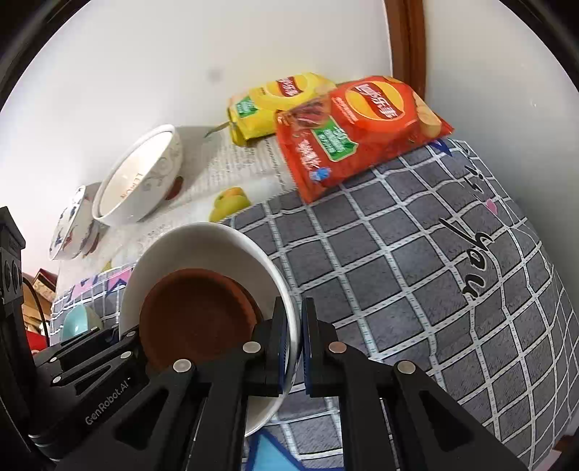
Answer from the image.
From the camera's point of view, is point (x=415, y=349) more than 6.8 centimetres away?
Yes
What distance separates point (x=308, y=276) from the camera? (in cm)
18.9 centimetres
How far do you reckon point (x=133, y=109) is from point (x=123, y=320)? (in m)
0.385 metres
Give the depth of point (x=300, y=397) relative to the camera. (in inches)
5.5 inches
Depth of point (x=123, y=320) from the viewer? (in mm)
113 millimetres
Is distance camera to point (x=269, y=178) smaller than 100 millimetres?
No
